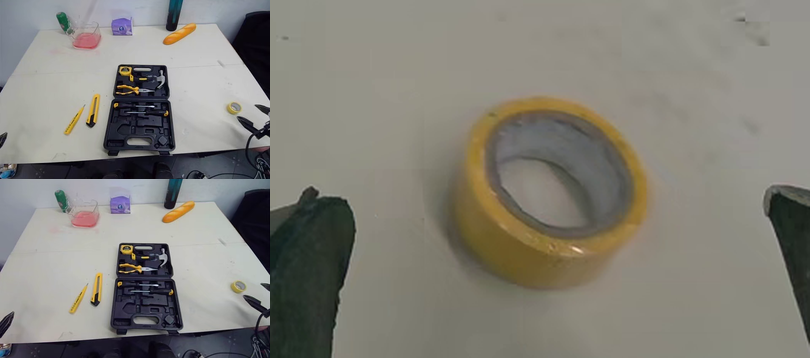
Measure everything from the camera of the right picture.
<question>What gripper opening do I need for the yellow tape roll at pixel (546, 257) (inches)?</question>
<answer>About 1.6 inches.</answer>
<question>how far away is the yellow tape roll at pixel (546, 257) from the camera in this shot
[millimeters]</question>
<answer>Roughly 129 millimeters.</answer>
